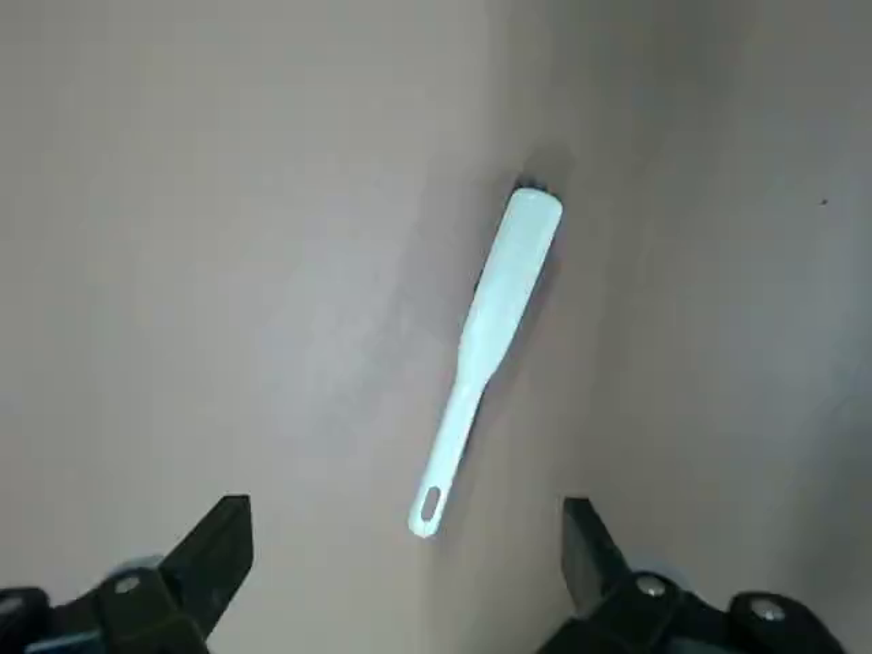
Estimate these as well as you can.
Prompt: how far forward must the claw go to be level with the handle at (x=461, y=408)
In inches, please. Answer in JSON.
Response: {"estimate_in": 10.1}

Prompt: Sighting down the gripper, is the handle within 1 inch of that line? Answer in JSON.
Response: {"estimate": false}

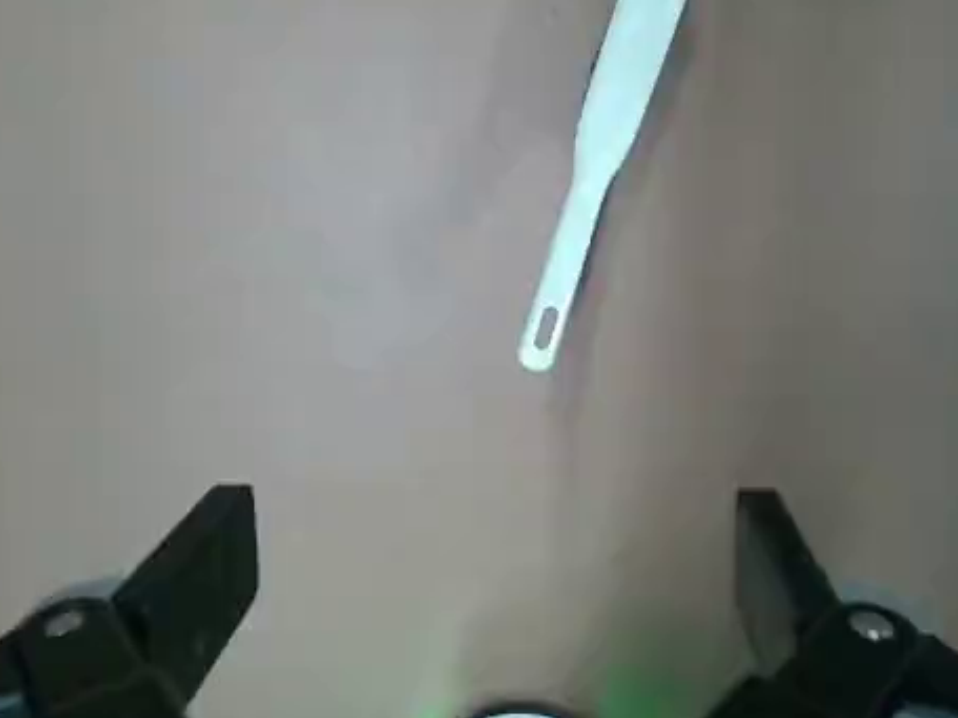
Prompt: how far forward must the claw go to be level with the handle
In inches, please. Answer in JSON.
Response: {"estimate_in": 14.4}

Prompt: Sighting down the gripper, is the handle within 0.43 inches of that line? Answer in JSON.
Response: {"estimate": false}

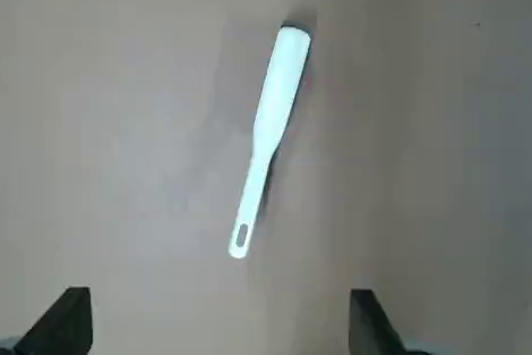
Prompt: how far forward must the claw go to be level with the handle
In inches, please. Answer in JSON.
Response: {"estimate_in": 14.8}

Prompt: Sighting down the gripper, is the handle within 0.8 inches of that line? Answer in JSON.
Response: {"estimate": false}

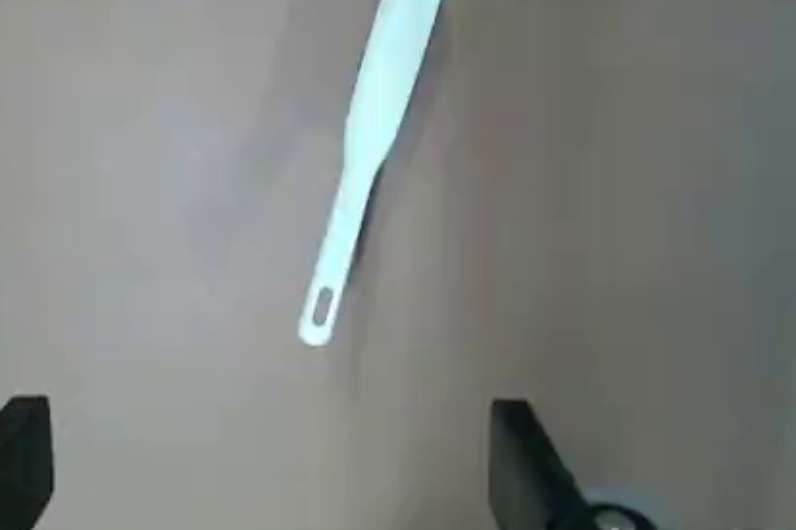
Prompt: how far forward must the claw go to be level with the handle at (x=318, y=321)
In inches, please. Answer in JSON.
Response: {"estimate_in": 14.7}

